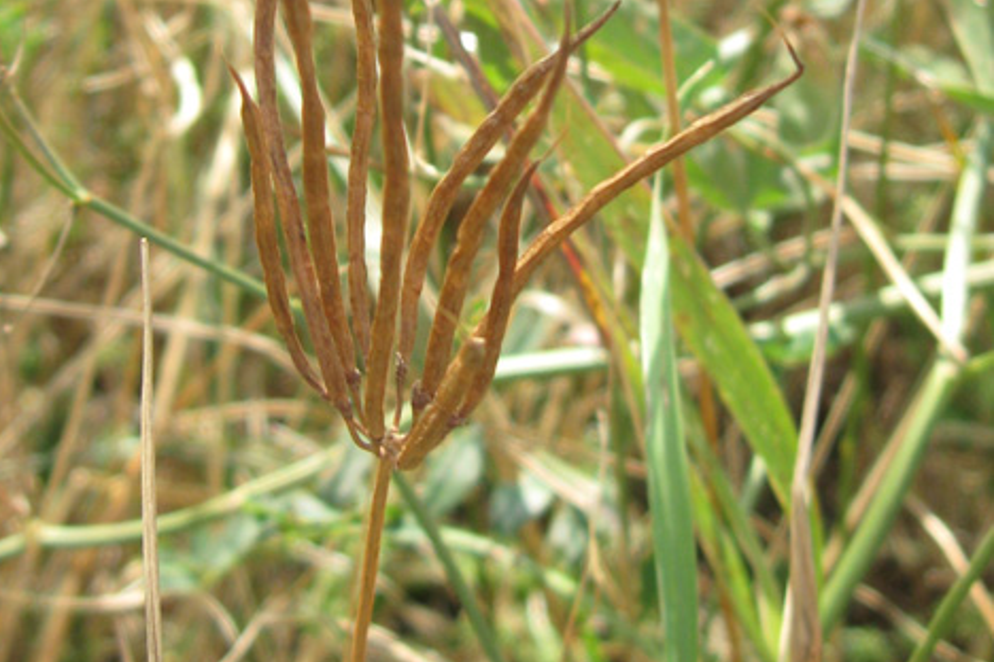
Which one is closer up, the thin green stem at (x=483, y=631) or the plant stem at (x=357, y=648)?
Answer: The plant stem.
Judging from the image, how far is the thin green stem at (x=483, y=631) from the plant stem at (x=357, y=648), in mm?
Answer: 63 millimeters.
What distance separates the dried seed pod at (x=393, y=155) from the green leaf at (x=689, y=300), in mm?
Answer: 105 millimeters.
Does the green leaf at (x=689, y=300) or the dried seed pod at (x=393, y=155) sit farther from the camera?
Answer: The green leaf.
